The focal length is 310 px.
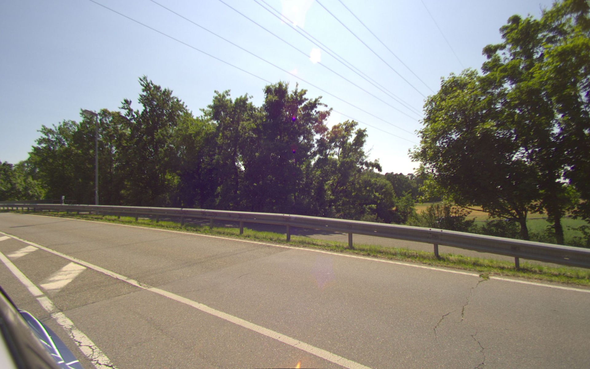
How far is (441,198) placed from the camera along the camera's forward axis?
14.6 m

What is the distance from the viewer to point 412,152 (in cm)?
1244

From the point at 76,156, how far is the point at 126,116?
9897 mm

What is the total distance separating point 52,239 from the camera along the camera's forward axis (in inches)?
420

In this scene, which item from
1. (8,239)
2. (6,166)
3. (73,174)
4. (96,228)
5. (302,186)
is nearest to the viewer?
(8,239)

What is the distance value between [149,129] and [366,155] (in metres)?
19.0

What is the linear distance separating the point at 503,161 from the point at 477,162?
2.53 feet

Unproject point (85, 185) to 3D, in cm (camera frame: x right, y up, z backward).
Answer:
(-2110, -22, -3158)

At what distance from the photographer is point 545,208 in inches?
447

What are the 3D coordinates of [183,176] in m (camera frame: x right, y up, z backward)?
(-8.71, 0.54, -24.91)

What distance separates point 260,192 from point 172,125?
15193mm

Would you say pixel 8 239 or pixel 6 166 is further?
pixel 6 166

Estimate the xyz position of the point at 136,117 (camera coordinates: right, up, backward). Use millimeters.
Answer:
(-14379, 5930, -28587)

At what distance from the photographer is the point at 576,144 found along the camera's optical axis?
10.1m

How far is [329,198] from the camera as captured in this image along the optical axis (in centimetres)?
1661

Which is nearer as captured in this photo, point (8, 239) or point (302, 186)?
point (8, 239)

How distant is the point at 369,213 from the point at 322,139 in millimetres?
4610

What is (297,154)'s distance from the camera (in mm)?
14735

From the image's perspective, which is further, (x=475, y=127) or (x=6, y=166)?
(x=6, y=166)

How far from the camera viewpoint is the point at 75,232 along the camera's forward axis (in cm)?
1250

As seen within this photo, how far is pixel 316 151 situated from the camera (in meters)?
15.5

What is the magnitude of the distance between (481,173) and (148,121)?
25860mm

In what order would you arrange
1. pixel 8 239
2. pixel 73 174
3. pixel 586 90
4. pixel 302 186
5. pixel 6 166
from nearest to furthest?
pixel 586 90 → pixel 8 239 → pixel 302 186 → pixel 73 174 → pixel 6 166
